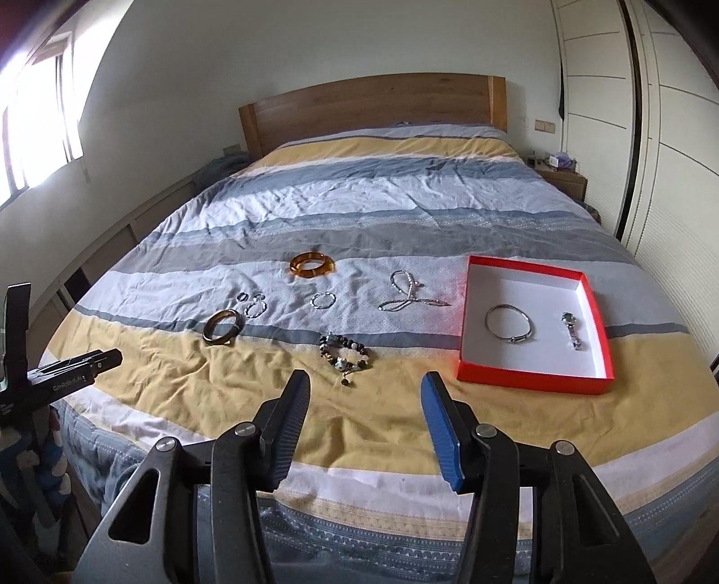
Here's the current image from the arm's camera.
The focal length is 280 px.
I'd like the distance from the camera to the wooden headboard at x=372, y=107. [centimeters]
148.0 cm
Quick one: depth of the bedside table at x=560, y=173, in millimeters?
1273 mm
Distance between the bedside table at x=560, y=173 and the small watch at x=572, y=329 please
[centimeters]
158.3 cm
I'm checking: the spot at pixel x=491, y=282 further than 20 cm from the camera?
yes
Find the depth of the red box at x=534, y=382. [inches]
10.3 in
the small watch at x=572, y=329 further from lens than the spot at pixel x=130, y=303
no
